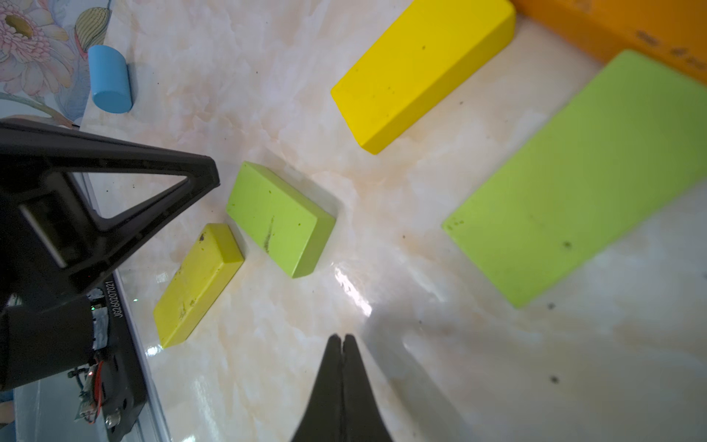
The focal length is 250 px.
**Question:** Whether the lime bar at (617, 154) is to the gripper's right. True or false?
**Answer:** True

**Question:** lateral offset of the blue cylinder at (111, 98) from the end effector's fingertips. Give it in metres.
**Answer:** Seen from the wrist camera, the blue cylinder at (111, 98) is offset from the fingertips by 0.233 m to the left.

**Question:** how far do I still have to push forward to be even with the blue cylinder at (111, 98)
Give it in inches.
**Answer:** In the pointing direction, the distance still to close between the jaws and the blue cylinder at (111, 98) is 7.8 in.

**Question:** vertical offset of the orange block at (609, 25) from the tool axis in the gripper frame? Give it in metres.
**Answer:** For the arm to point straight at the orange block at (609, 25), its up/down shift in the tool frame is 0.100 m up.

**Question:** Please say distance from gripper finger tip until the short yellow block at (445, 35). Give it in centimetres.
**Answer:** The distance from the fingertips to the short yellow block at (445, 35) is 11.2 cm.

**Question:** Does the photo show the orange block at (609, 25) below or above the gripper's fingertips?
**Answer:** In the photo, the orange block at (609, 25) is above the gripper's fingertips.

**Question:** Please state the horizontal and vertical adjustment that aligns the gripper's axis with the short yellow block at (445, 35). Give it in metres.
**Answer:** The sideways and vertical offset from the gripper's axis to the short yellow block at (445, 35) is 0.033 m to the right and 0.101 m up.

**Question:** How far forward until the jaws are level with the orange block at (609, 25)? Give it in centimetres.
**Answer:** The forward offset of the orange block at (609, 25) from the gripper's fingertips along the tool axis is 1.5 cm.

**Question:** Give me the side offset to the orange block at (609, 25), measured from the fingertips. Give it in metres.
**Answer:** Measured left/right from the fingertips, the orange block at (609, 25) sits 0.067 m to the right.

